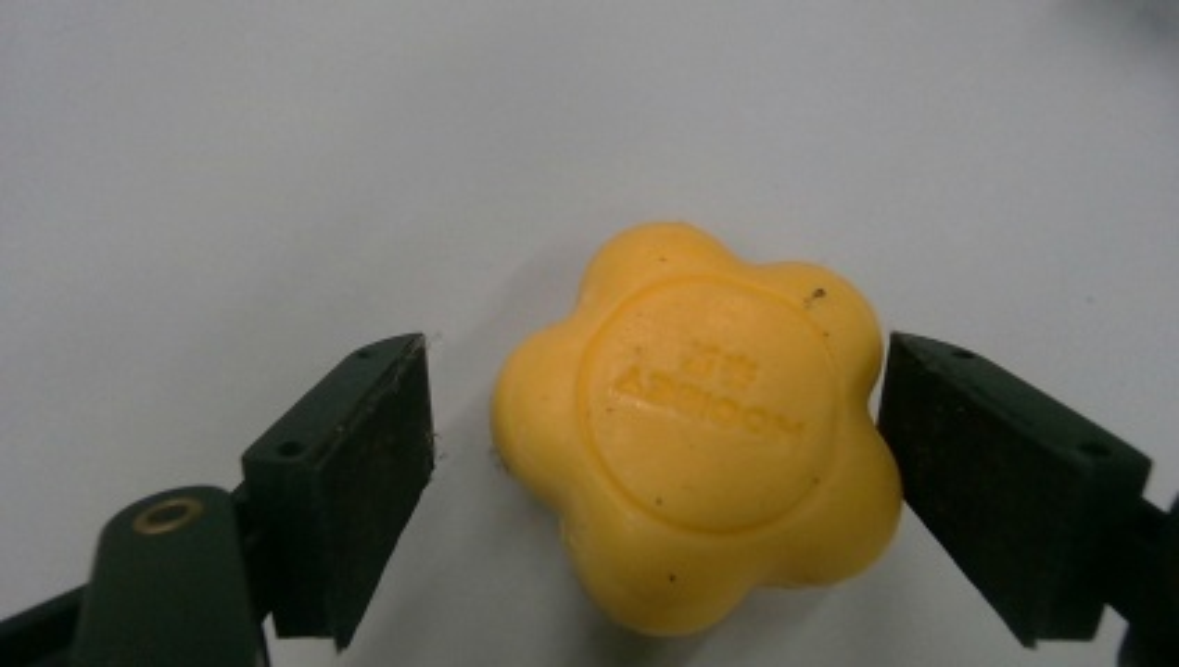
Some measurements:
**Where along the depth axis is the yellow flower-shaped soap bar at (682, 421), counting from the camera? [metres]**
0.085 metres

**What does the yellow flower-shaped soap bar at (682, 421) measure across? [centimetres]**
5.6 centimetres

